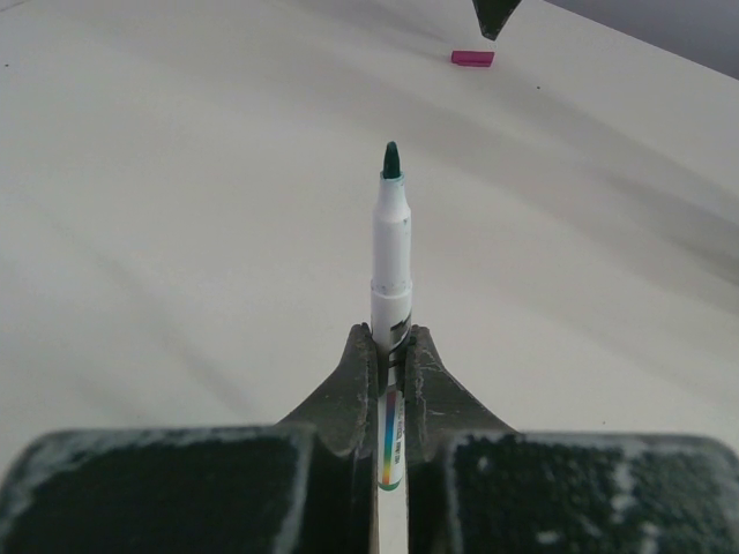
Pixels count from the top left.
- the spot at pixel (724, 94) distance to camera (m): 0.478
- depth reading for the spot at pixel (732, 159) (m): 0.422
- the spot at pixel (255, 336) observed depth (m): 0.304
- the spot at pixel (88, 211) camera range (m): 0.351
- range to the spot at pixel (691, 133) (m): 0.439
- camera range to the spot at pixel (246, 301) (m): 0.317
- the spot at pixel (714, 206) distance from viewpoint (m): 0.389
